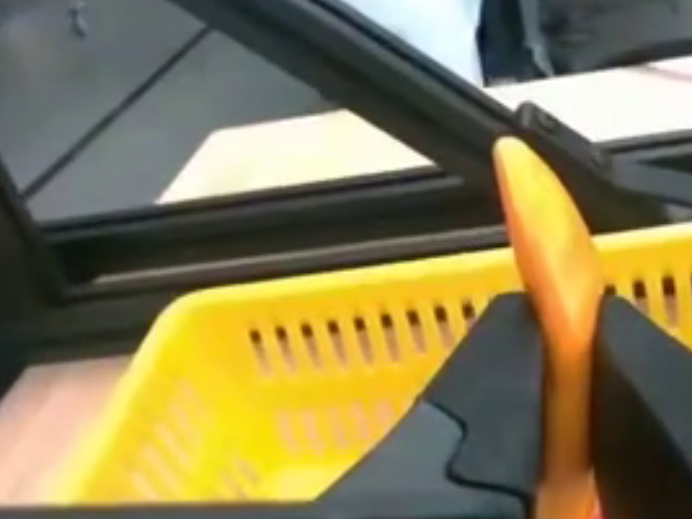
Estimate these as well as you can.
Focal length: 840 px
Quick one: the point at [380, 101] nearer the lens than the point at [210, 207]?
yes
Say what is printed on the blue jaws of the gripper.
The jaws are black or dark grey, not blue, and no print is visible on them.
What depth does the camera see the point at [406, 6] at, in mm?
1800
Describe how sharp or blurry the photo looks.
The photo looks soft and somewhat blurry, with little fine detail.
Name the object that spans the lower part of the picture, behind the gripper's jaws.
It is a yellow plastic basket with slotted sides.
Of the yellow basket near [308, 349] and the point at [605, 16], which one is farther from the camera?
point at [605, 16]
